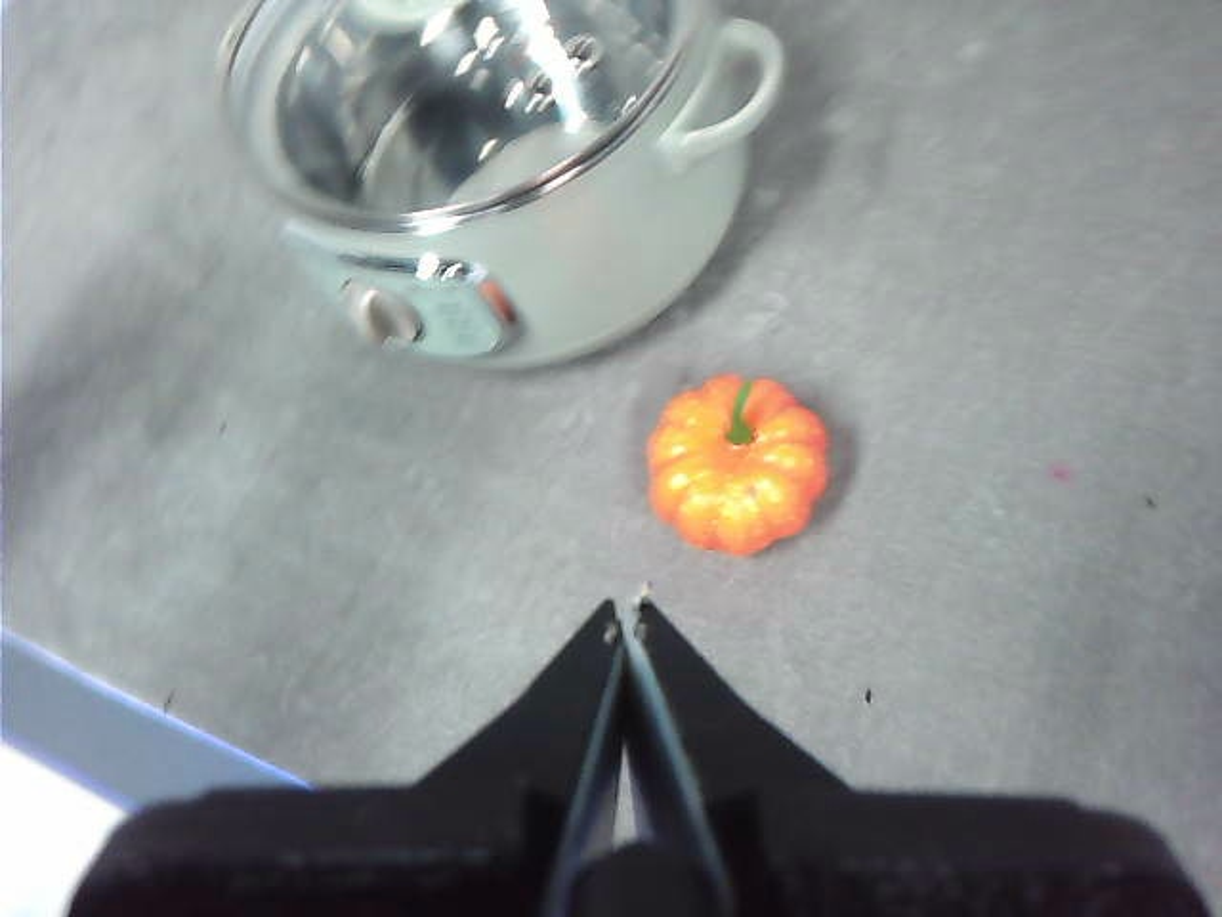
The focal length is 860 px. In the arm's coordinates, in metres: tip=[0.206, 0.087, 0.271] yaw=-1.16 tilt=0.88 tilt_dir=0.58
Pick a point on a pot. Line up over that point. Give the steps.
Pot: at (524, 205)
Spot straight below the gripper: (742, 812)
Error right in the picture: about -0.068 m
Error up in the picture: about 0.218 m
Picture right, in the arm's axes = (cos(yaw), sin(yaw)) = (cos(-1.16), sin(-1.16)) = (0.399, -0.917)
Picture up, in the arm's axes = (-sin(yaw), cos(yaw)) = (0.917, 0.399)
Move = error right * picture right + error up * picture up = -0.068 * (0.399, -0.917) + 0.218 * (0.917, 0.399) = (0.173, 0.149) m
Target = tip + move = (0.206, 0.087) + (0.173, 0.149) = (0.379, 0.236) m
Distance to move = sqrt(0.173^2 + 0.149^2) = 0.228 m
Lined up already (within 0.02 m)? 0.228 >= 0.02, so no
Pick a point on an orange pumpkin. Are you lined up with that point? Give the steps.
Orange pumpkin: at (736, 447)
Spot straight below the gripper: (742, 812)
Error right in the picture: about 0.010 m
Error up in the picture: about 0.142 m
Picture right, in the arm's axes = (cos(yaw), sin(yaw)) = (cos(-1.16), sin(-1.16)) = (0.399, -0.917)
Picture up, in the arm's axes = (-sin(yaw), cos(yaw)) = (0.917, 0.399)
Move = error right * picture right + error up * picture up = 0.010 * (0.399, -0.917) + 0.142 * (0.917, 0.399) = (0.134, 0.047) m
Target = tip + move = (0.206, 0.087) + (0.134, 0.047) = (0.340, 0.134) m
Distance to move = sqrt(0.134^2 + 0.047^2) = 0.142 m
Lined up (within 0.02 m)? 0.142 >= 0.02, so no
